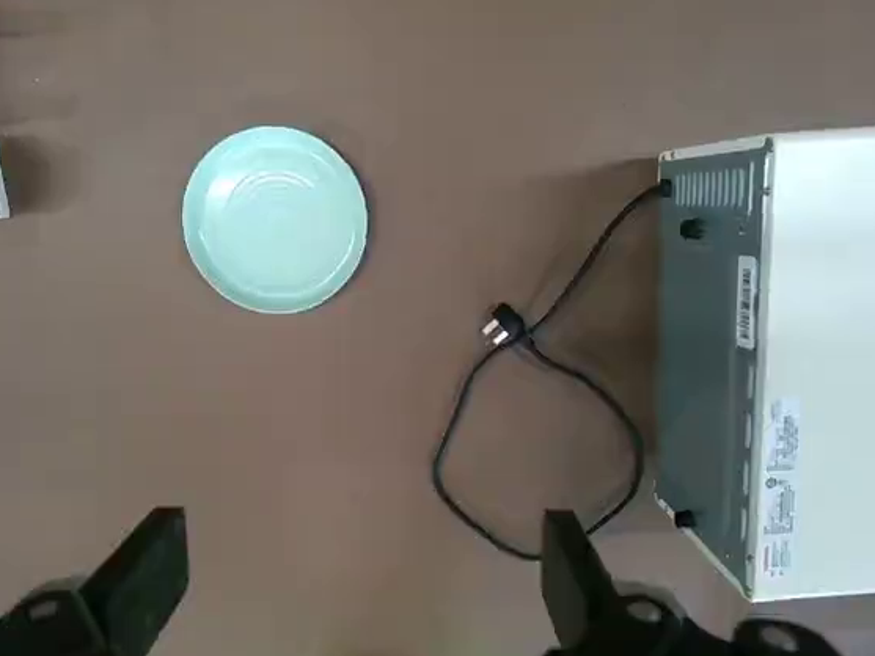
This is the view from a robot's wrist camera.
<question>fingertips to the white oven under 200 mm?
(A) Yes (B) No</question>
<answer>B</answer>
